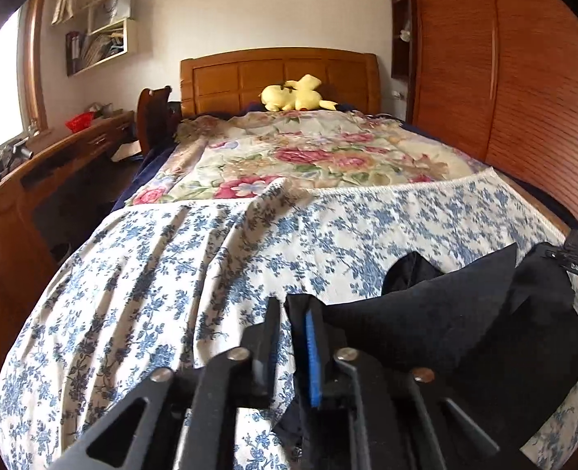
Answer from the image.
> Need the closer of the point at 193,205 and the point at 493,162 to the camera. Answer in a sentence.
Comparing the point at 193,205 with the point at 493,162, the nearer to the camera is the point at 193,205.
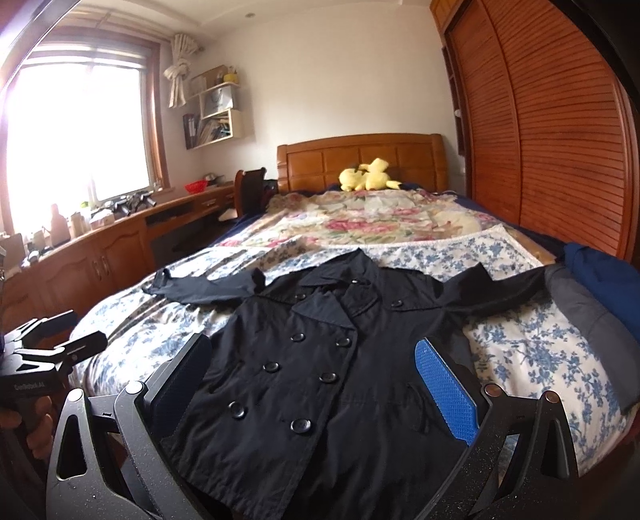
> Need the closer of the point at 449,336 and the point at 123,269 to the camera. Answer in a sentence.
Comparing the point at 449,336 with the point at 123,269, the nearer to the camera is the point at 449,336.
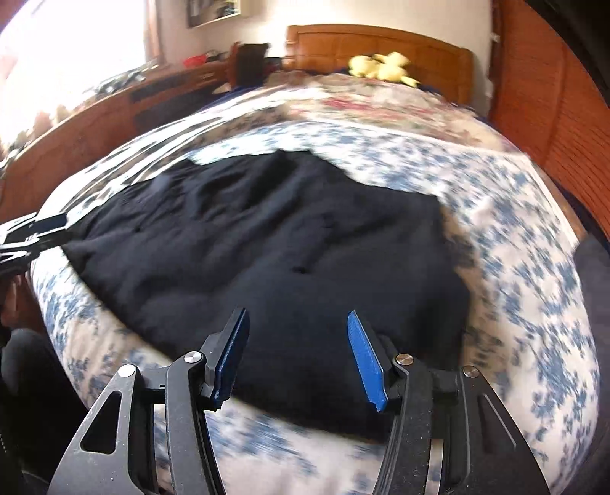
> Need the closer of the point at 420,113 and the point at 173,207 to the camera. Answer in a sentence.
Comparing the point at 420,113 with the point at 173,207, the nearer to the camera is the point at 173,207.
